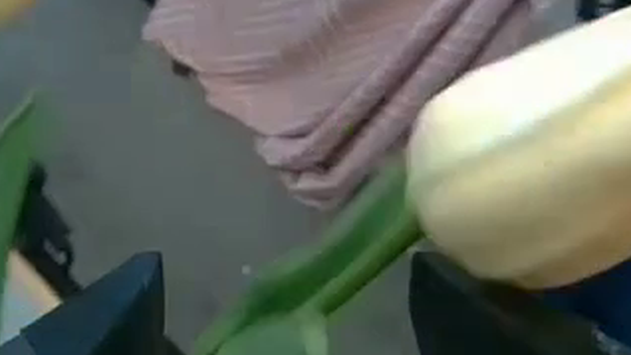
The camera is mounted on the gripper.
From where the picture was taken, the point at (360, 121) is about 6.4 feet away.
Checking the point at (118, 92) against the point at (477, 308), the farther from the camera turns out to be the point at (118, 92).
From the viewpoint of this photo, the point at (483, 8) is 5.5 feet away.
The camera sees the point at (360, 163) at a depth of 6.6 feet.
Comparing the point at (282, 179) and the point at (80, 300), the smaller distance from the camera belongs to the point at (80, 300).
The point at (282, 179) and the point at (118, 92) sit about 2.0 feet from each other.
Measured point to point, the point at (80, 300) and the point at (360, 163) are 6.3 feet apart.
